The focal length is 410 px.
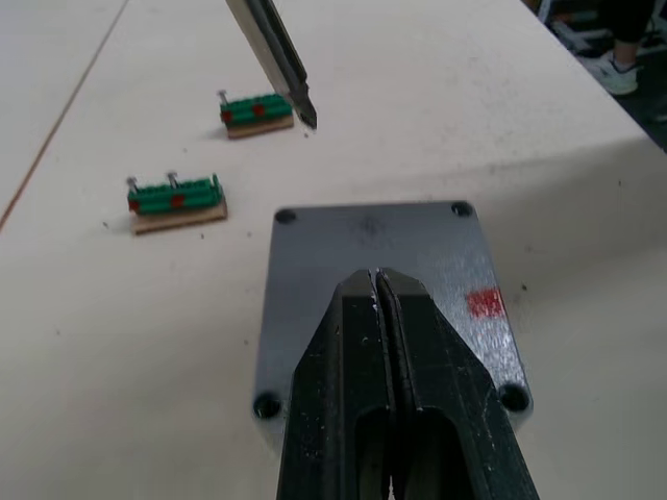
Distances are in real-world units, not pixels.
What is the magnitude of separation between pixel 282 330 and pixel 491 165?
18.0 centimetres

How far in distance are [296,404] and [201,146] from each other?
0.780 feet

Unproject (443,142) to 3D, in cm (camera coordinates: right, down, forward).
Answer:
(6.9, -6.7, 25.7)

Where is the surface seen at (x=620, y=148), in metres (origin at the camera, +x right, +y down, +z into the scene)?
(0.174, -0.061, 0.246)

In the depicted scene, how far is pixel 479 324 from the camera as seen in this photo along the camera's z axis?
11.9cm

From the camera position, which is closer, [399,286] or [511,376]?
[399,286]

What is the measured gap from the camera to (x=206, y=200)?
21.9 centimetres

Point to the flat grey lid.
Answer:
(365,238)

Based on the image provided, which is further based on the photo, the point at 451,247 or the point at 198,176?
the point at 198,176

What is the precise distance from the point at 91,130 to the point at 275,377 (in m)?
0.26

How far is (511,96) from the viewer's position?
285 mm

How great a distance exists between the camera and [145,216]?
224 millimetres

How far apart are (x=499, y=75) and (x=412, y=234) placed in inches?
8.86

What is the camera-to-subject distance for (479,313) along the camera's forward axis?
12.2 cm

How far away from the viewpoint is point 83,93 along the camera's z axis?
12.51 inches

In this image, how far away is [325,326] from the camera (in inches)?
2.91

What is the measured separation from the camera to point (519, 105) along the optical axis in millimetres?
278

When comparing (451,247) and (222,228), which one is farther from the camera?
(222,228)
